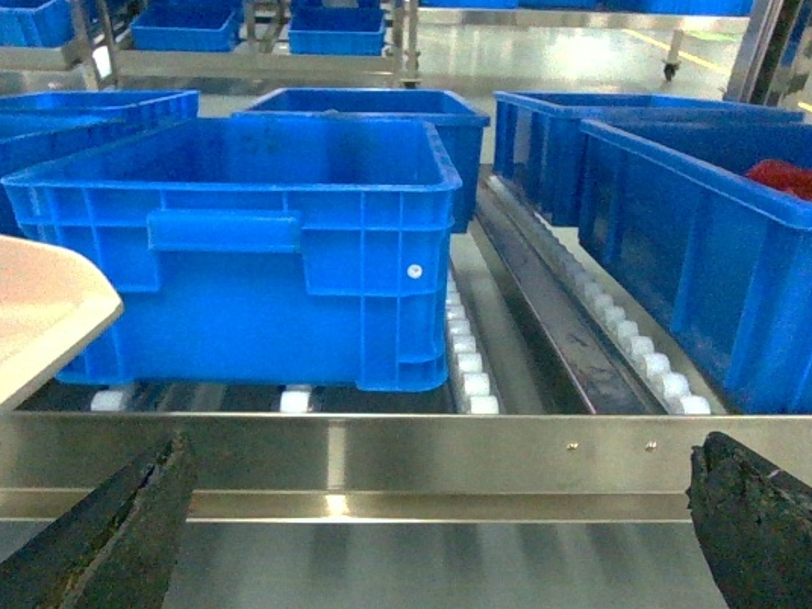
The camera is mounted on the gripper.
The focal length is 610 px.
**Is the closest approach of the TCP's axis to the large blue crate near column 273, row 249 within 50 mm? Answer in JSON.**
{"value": false}

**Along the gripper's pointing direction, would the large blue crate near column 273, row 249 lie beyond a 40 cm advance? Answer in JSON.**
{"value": false}

